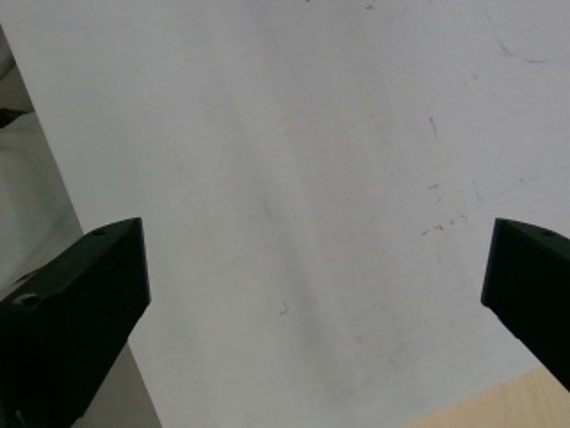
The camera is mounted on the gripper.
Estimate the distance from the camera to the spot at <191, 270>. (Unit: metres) 0.247
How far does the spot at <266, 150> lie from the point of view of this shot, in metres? 0.250
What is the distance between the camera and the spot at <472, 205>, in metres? 0.261
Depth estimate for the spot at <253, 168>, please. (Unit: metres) 0.249
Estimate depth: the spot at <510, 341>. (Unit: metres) 0.264
